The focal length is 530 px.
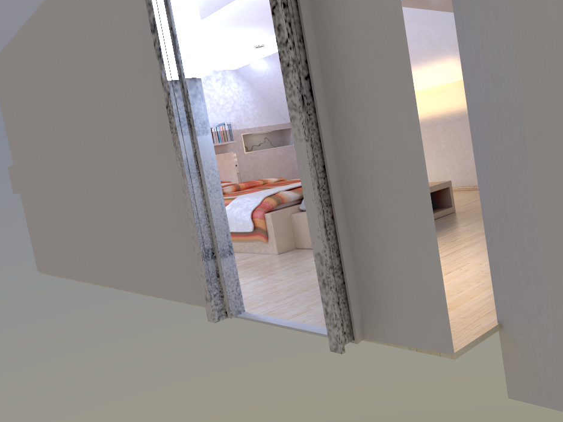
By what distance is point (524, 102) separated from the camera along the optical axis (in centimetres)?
195

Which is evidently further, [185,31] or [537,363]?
[185,31]

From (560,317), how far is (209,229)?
5.61ft

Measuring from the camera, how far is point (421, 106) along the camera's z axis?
678 cm

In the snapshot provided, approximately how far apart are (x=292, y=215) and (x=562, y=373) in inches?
110

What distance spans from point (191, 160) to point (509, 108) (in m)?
1.58

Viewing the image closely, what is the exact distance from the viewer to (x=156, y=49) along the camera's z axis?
2.78 m

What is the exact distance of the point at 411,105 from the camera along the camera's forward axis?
6.17 feet

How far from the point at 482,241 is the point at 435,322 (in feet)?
6.25

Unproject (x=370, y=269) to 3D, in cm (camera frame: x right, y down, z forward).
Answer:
(36, 24, 219)

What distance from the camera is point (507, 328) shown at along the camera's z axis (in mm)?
2168

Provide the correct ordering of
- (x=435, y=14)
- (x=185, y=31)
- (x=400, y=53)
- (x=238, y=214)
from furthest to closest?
(x=435, y=14) → (x=238, y=214) → (x=185, y=31) → (x=400, y=53)

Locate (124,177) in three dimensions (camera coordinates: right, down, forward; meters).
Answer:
(-1.13, -0.24, 3.83)

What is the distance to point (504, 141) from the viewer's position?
202 centimetres

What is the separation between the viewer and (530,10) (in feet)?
6.58

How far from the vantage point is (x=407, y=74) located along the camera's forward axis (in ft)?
6.13

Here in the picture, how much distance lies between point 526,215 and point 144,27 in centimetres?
237

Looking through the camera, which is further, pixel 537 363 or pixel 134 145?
pixel 134 145

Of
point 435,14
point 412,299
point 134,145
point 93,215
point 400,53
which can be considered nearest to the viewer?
point 400,53

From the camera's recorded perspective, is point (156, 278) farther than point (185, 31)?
Yes

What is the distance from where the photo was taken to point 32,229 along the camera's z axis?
5982mm

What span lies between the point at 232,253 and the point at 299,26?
1.32 metres

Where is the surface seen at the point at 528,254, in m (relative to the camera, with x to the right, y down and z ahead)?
(0.94, 0.17, 2.04)
